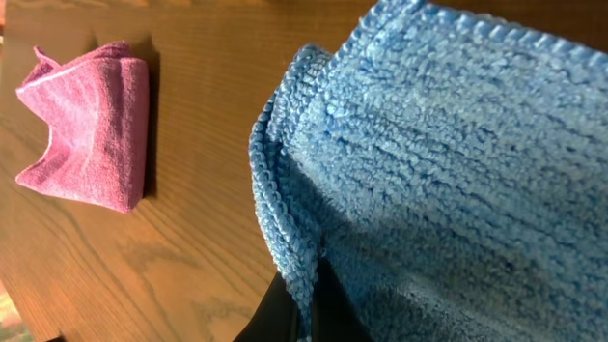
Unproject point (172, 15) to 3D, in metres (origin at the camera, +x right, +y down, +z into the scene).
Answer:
(-0.102, -0.120, 0.240)

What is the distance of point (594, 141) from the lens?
9.5 cm

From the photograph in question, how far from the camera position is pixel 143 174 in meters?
0.25

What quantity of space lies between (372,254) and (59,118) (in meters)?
0.31

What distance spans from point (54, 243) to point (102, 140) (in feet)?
0.83

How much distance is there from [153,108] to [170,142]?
37 mm

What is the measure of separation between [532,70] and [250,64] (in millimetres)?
145

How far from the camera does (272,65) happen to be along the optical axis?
0.18 m

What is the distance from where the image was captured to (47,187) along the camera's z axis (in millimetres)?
276

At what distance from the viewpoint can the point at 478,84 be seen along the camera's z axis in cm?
10.6

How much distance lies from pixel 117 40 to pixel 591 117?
34.6 centimetres

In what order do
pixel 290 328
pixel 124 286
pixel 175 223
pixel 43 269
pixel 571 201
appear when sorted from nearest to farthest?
pixel 290 328 < pixel 571 201 < pixel 175 223 < pixel 124 286 < pixel 43 269

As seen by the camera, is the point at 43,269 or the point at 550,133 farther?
the point at 43,269

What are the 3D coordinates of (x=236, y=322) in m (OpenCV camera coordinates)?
(-0.043, 0.098, 0.202)

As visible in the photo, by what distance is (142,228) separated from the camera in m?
0.27

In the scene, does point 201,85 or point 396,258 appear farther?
point 201,85

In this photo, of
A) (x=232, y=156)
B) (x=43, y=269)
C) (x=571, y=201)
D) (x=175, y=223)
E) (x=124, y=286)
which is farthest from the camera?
(x=43, y=269)

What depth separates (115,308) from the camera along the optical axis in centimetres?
29.8

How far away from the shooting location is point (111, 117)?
23.2 cm

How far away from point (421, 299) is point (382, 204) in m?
0.04

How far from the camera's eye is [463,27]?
10.7 centimetres

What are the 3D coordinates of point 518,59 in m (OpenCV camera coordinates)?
(0.070, -0.036, 0.101)
